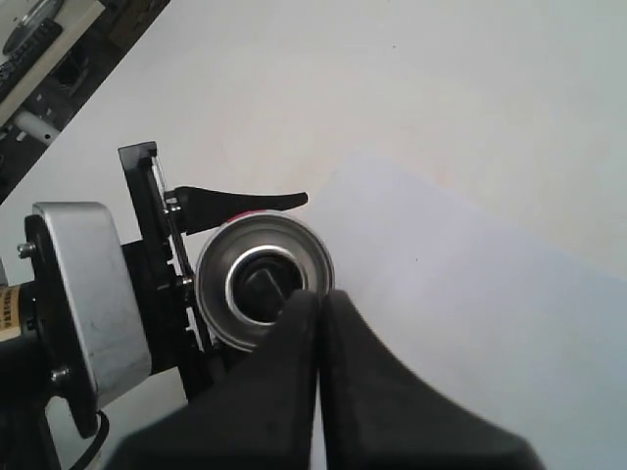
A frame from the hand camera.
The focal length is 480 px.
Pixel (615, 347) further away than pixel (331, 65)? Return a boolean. False
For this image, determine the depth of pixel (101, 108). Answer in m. 0.774 m
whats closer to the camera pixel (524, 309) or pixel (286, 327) Pixel (286, 327)
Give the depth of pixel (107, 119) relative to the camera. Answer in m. 0.738 m
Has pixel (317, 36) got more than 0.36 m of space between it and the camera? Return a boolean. True
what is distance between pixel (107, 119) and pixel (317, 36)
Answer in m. 0.382 m
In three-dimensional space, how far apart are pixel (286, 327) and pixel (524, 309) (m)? 0.227 m
